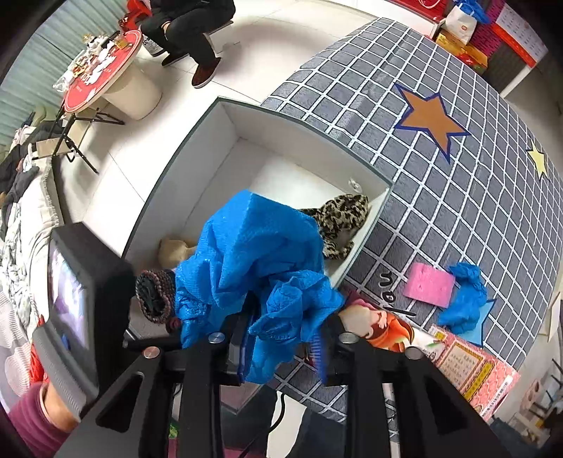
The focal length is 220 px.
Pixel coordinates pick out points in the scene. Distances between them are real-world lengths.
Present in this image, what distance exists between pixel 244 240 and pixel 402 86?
15.24 inches

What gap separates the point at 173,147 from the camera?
0.921 m

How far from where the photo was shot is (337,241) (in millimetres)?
209

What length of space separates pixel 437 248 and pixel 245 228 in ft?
0.925

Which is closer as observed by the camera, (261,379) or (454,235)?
(261,379)

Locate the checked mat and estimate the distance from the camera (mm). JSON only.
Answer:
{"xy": [457, 197], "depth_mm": 246}

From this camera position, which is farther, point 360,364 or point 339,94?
point 339,94

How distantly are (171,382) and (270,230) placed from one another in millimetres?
75

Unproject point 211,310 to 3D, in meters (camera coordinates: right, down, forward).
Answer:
(-0.036, 0.035, 0.100)

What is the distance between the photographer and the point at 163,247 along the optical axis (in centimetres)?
24.4

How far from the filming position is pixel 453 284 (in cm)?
22.2

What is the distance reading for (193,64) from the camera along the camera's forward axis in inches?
37.96

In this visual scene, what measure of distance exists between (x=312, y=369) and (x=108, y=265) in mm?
270

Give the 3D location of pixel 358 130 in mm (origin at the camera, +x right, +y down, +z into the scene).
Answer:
(107, -157, 271)

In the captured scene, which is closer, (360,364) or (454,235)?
(360,364)

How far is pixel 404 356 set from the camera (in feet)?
0.207

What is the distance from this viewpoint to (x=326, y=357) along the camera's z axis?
0.072 meters

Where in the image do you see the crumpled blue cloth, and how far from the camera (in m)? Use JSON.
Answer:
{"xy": [253, 268], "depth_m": 0.095}

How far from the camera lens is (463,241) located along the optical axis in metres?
0.242
